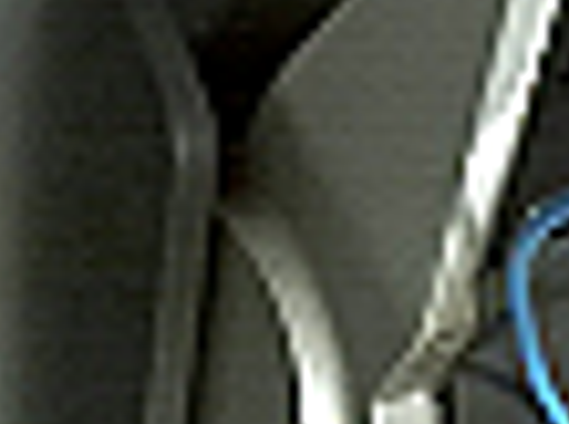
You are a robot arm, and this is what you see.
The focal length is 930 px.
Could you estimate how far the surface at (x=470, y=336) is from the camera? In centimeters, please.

19.2 cm

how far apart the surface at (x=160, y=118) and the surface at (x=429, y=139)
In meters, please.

0.063 m

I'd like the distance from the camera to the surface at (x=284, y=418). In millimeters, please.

213 mm

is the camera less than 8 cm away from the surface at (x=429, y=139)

nope

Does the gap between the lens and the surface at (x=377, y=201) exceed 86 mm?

yep

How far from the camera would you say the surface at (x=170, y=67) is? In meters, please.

0.216 m

